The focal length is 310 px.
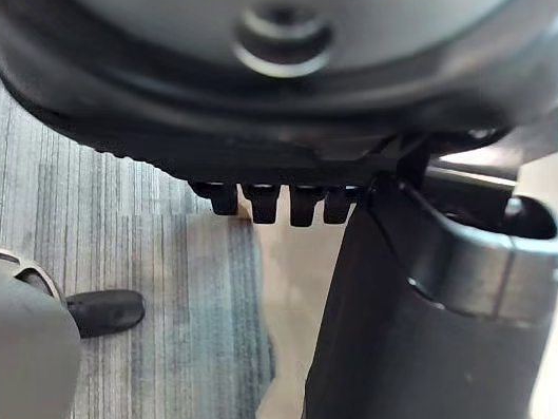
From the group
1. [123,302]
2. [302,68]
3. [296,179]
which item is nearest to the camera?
[302,68]

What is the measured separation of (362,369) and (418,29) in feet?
0.191

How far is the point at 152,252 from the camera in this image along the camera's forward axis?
54.1cm

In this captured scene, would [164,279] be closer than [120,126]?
No

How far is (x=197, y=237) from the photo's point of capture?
0.568 metres

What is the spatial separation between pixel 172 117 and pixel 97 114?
1.4 cm

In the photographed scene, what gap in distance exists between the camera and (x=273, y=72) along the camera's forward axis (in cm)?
5.5

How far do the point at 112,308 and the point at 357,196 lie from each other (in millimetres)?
492

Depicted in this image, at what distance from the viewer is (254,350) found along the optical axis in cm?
55.6

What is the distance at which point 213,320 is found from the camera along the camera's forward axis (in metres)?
0.547

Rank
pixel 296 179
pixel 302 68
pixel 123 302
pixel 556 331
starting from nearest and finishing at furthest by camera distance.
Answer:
1. pixel 302 68
2. pixel 296 179
3. pixel 556 331
4. pixel 123 302

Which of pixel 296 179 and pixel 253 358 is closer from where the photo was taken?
pixel 296 179

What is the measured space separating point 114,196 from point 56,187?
83 mm

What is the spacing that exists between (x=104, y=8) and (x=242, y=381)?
597 mm

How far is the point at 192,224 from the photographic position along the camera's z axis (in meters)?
0.570

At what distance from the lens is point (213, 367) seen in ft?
1.741

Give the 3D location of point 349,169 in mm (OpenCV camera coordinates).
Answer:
(16, -9, 72)

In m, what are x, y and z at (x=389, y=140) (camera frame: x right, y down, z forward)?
(0.021, -0.013, 0.062)

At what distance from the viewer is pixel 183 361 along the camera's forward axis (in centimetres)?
52.0

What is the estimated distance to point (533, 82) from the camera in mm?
51

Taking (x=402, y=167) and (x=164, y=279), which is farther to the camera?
(x=164, y=279)

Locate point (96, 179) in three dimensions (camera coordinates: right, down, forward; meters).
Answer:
(-0.300, -0.047, 0.539)

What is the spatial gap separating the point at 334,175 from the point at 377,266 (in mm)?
26
